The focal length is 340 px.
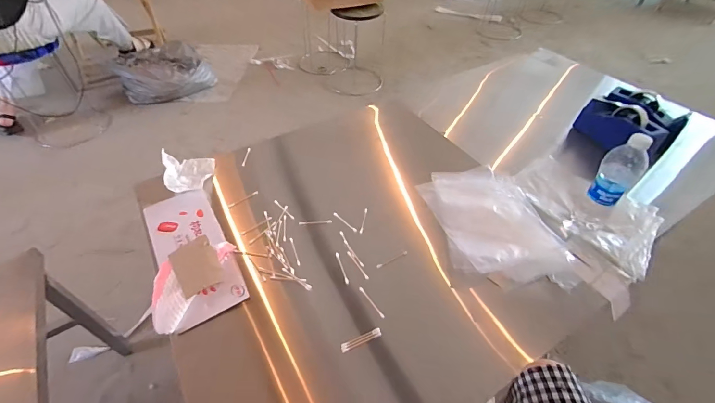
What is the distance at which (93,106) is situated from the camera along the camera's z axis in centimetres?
195.9

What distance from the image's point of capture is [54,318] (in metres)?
0.79

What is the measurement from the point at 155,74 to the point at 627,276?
2.33 m

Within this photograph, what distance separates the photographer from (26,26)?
1439 millimetres

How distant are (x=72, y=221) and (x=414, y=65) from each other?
2051 mm

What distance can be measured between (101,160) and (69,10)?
737 mm

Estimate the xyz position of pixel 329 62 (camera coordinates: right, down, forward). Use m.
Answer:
(-0.207, -0.998, 2.451)

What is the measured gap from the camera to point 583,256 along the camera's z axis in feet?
2.37

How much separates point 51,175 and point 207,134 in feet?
2.69

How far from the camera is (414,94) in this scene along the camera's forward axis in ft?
7.73

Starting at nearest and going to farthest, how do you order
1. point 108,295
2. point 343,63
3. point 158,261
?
point 158,261 → point 108,295 → point 343,63

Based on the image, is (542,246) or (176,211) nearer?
(542,246)

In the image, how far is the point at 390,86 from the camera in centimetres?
250.1

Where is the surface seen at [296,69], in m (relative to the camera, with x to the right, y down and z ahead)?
(-0.434, -0.933, 2.405)

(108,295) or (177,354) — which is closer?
(177,354)

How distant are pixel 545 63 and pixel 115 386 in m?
1.92

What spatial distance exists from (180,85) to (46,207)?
3.239ft

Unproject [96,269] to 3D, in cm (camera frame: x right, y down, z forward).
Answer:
(-99.2, 25.6, 127.5)

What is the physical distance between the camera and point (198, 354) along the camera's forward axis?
0.56 meters

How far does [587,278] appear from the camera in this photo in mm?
690

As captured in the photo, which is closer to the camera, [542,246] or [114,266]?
[542,246]

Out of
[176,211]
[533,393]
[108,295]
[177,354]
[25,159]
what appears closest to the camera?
[533,393]

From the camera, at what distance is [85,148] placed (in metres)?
1.86
